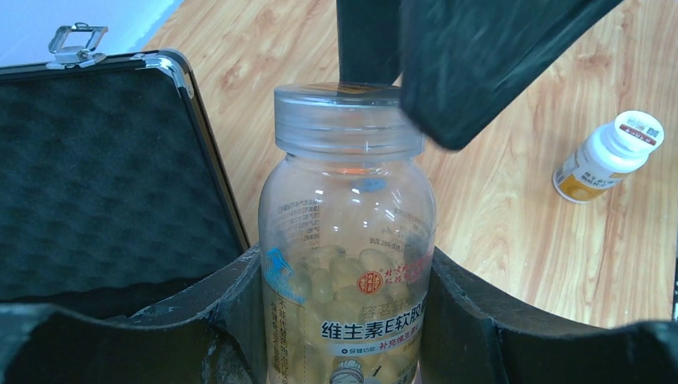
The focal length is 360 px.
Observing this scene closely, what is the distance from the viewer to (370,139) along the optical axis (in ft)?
0.266

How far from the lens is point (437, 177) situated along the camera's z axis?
41.0 centimetres

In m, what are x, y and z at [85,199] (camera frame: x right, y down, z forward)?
(-0.194, 0.006, 0.282)

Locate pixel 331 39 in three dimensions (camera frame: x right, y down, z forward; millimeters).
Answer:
(-10, -215, 514)

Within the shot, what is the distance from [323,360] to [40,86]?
0.244m

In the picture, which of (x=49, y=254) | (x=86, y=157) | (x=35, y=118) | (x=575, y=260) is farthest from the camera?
(x=575, y=260)

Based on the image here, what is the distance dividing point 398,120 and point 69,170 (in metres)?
0.277

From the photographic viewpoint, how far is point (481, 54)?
2.05 inches

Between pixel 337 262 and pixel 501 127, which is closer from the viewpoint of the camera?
pixel 337 262

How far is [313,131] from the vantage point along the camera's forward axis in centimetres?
8.1

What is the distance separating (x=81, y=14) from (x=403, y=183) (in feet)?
1.818

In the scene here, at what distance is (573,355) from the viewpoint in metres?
0.046

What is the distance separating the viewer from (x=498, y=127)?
0.435 metres

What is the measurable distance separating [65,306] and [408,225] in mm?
372

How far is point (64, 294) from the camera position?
0.337 meters

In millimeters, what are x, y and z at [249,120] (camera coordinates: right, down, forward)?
(-113, -90, 462)

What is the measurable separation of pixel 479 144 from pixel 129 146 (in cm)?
35.6

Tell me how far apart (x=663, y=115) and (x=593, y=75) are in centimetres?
9.3

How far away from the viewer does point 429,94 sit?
0.178ft

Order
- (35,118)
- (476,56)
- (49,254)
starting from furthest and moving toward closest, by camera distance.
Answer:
(49,254)
(35,118)
(476,56)

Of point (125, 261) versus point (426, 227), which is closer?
point (426, 227)

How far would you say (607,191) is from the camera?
0.390m
